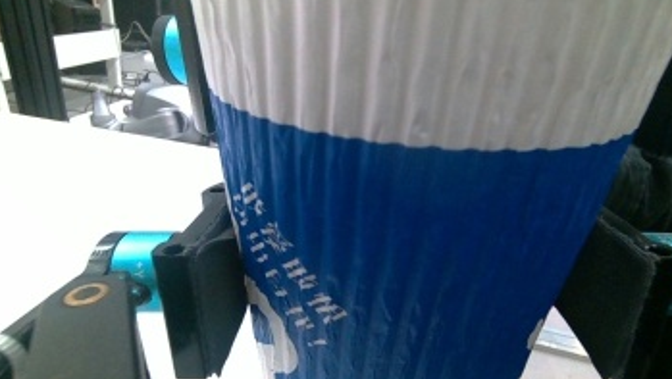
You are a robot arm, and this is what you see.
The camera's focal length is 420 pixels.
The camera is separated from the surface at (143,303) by 0.078 meters.
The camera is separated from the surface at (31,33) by 1.065 meters.
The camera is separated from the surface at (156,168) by 0.470 meters.
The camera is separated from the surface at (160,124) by 1.752 meters.
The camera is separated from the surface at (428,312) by 0.074 meters.
